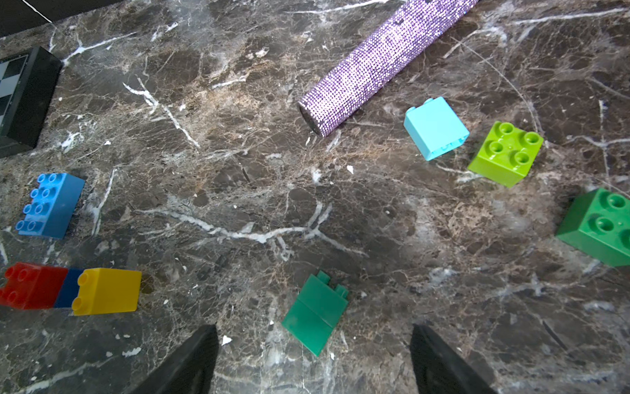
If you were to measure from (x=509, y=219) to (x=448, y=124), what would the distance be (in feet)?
0.260

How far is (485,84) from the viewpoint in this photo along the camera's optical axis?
0.210m

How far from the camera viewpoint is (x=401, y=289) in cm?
16.9

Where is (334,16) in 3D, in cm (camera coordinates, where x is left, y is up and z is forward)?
(-2.2, 19.3, 27.2)

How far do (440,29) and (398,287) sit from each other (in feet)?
0.679

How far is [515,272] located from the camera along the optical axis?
16.0 centimetres

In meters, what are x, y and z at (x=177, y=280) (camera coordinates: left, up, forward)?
(0.122, -0.069, 0.204)

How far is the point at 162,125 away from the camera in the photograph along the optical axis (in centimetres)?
27.0

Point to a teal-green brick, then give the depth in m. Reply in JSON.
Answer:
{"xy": [315, 305], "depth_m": 0.162}

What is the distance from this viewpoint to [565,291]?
15.2cm

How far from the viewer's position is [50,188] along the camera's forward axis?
244mm

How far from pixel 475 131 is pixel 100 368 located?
0.366m

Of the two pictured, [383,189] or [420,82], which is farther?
[420,82]

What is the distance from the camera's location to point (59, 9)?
1.301 feet

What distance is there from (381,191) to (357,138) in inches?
2.07

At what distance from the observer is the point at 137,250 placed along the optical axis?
222 mm

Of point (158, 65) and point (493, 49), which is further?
point (158, 65)

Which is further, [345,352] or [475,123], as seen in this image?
[475,123]
